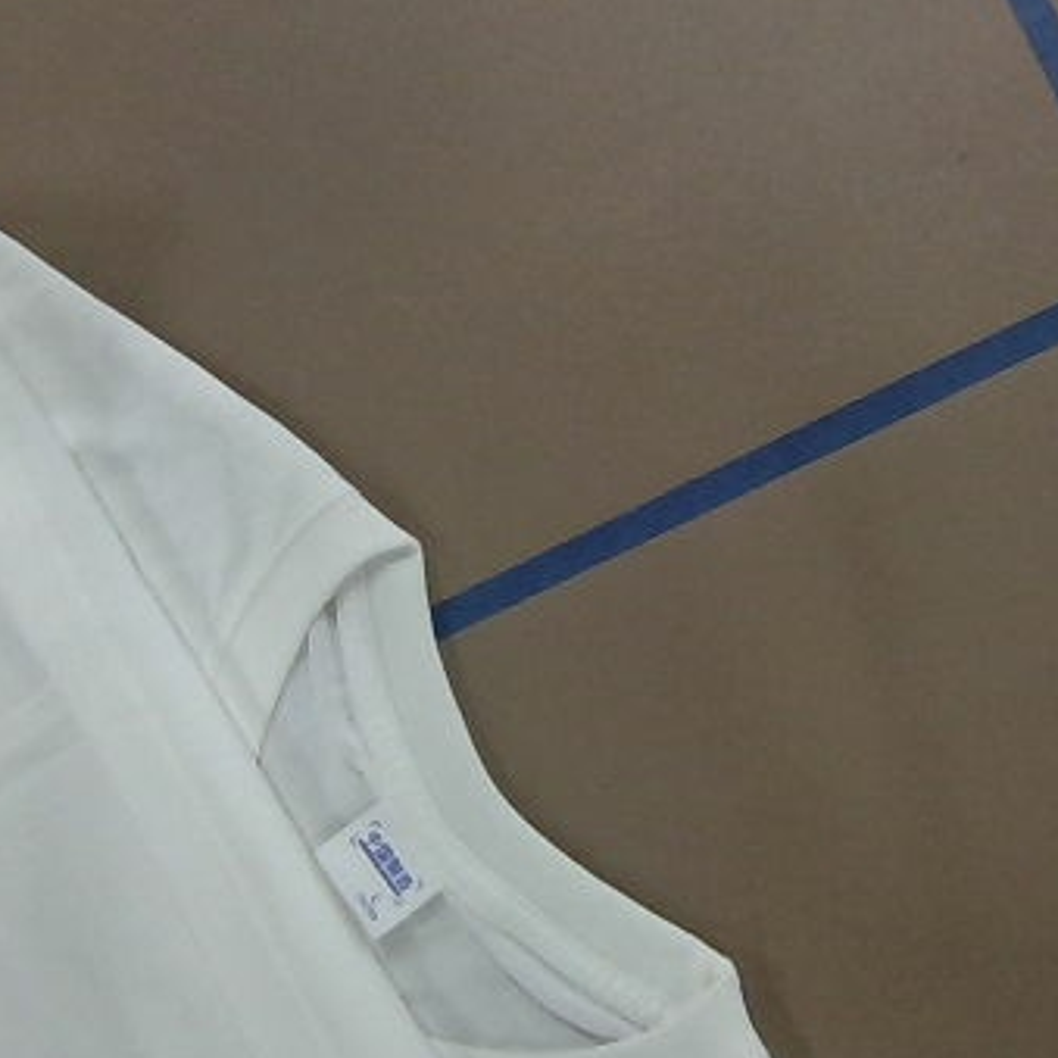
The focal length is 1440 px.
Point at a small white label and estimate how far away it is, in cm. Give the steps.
Position in the image: (372, 866)
Endpoints: (346, 827), (405, 915)
Size in pixels = sqrt((405 - 346)**2 + (915 - 827)**2) = 106 px
Physical size ~ 2.9 cm
Distance from the camera = focal length * physical size / size in pixels = 1440 * 2.9 / 106 = 39.4 cm
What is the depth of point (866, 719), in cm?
38.0
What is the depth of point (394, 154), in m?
0.412
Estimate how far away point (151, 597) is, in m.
0.411
